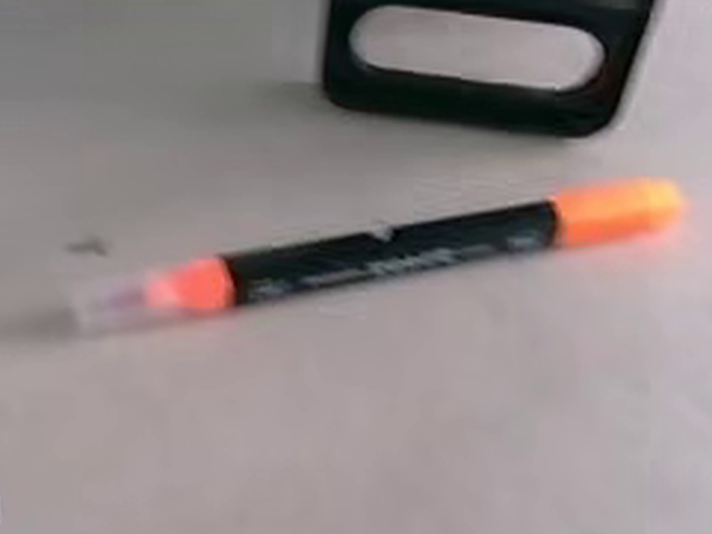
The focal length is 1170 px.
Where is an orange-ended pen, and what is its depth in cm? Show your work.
Position in the image: (598, 213)
Edges: (78, 309), (680, 200)
Size in the image = √((680 − 78)² + (309 − 200)²) = 612 px
Physical size ≈ 14.9 cm
Depth = focal length × physical size ÷ size in the image = 1170 × 14.9 ÷ 612 = 28.5 cm
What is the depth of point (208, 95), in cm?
30.3
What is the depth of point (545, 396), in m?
0.256
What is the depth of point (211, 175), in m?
0.287
